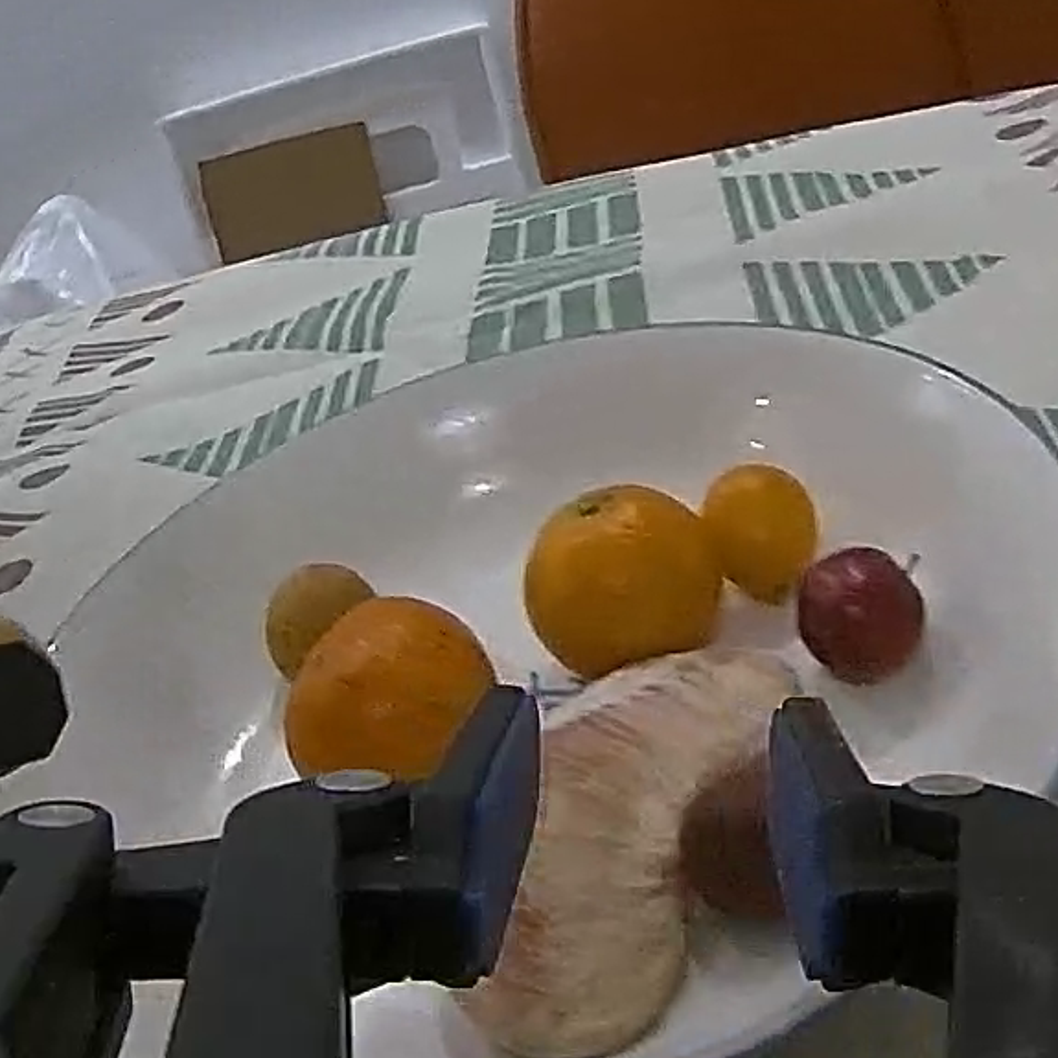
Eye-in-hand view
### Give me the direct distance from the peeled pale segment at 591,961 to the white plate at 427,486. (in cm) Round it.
Roughly 14 centimeters.

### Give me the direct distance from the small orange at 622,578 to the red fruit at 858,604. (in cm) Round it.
Roughly 4 centimeters.

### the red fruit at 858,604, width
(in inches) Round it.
Roughly 1 inch.

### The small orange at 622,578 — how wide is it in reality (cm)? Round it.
Roughly 4 centimeters.

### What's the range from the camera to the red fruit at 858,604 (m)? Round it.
Roughly 0.24 meters.

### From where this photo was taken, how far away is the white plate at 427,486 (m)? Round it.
Roughly 0.31 meters.

